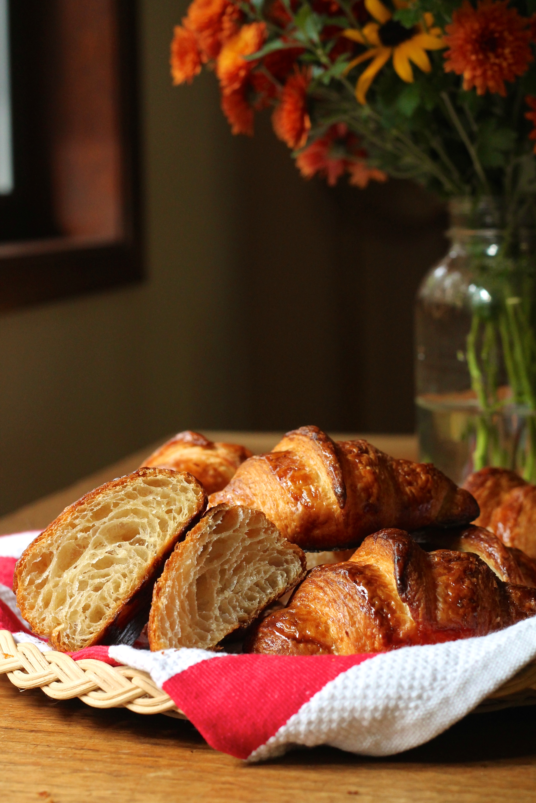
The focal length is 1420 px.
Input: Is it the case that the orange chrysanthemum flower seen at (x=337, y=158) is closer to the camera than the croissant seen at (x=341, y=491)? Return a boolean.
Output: false
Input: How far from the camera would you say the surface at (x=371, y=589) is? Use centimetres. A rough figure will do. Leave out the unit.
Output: 62
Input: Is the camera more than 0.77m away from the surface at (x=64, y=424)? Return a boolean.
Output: true
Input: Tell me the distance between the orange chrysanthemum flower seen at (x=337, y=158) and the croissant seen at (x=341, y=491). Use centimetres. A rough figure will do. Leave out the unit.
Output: 36
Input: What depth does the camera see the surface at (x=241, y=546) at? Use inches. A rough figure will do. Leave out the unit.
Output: 25
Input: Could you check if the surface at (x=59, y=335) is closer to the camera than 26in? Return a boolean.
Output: false
